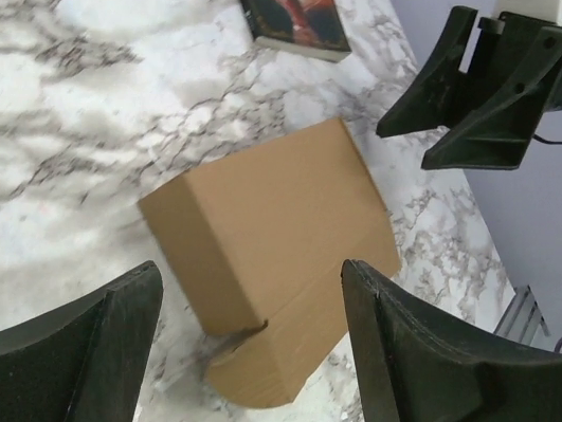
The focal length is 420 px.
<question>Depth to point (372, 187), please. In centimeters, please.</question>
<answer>It's 34.7 cm away.</answer>
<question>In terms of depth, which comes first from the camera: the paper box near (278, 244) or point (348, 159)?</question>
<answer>The paper box near (278, 244) is closest.</answer>
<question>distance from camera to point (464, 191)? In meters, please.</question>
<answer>Depth: 0.665 m.</answer>
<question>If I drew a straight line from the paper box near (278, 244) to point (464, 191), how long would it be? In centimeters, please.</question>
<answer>~51.5 cm</answer>
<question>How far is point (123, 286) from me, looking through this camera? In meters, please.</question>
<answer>It's roughly 0.112 m from the lens.</answer>
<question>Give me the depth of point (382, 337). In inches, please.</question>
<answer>Around 4.0 in.</answer>
